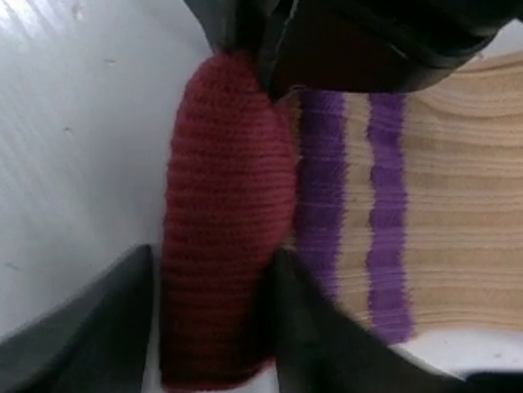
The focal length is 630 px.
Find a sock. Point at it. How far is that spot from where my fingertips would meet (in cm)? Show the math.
Where the fingertips would meet: pixel (210, 264), depth: about 14.9 cm
Sock: pixel (517, 196), depth: about 18.1 cm
Ahead = object depth - fingertip depth = 18.1 - 14.9 = 3.2 cm
Right of the fingertips: about 8.7 cm
Down from the fingertips: about -1.5 cm
Straight-line distance = sqrt(ahead^2 + right^2 + down^2) = sqrt(3.2^2 + 8.7^2 + (-1.5)^2) = 9.4 cm
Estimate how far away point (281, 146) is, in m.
0.141
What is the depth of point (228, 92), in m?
0.133
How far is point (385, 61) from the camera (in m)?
0.092
